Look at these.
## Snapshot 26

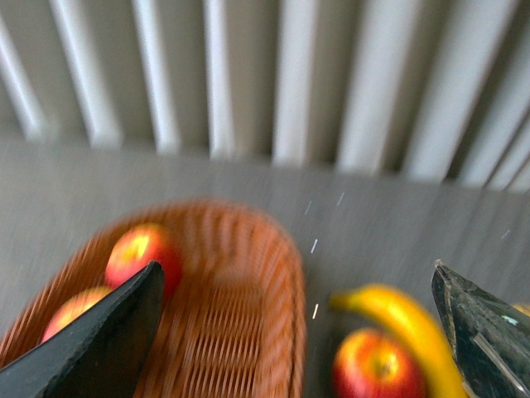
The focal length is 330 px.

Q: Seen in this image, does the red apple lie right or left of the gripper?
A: left
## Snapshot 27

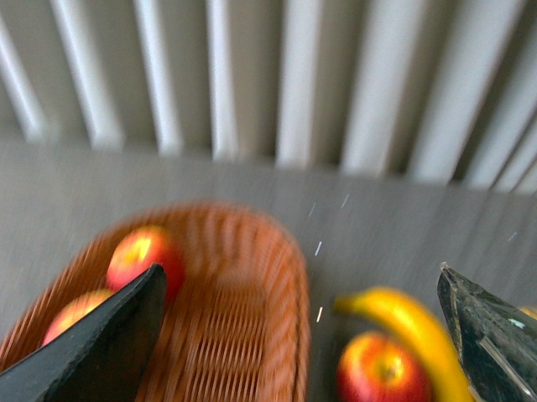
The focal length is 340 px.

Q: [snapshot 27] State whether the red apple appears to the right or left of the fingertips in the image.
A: left
